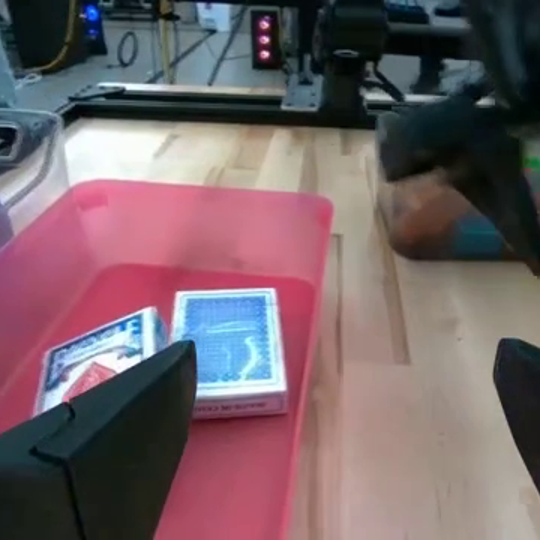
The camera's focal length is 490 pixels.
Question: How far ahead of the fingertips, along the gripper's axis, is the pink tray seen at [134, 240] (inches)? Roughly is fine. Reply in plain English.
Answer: Projected onto the approach axis, the distance from the fingertips to the pink tray seen at [134, 240] comes to 10in.

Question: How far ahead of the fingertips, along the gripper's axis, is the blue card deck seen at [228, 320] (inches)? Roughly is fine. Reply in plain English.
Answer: Projected onto the approach axis, the distance from the fingertips to the blue card deck seen at [228, 320] comes to 7in.

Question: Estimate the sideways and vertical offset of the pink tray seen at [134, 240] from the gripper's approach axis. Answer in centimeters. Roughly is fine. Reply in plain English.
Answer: To line the gripper up with the pink tray seen at [134, 240] in its own frame, it should move 14cm left and 5cm down.

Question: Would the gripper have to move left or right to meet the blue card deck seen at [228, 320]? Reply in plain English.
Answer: Relative to the gripper, the blue card deck seen at [228, 320] is on the left.

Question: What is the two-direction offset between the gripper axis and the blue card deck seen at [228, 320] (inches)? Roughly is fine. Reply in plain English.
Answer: Aligning the claw with the blue card deck seen at [228, 320] in the gripper's own frame takes 2in left and 3in down.

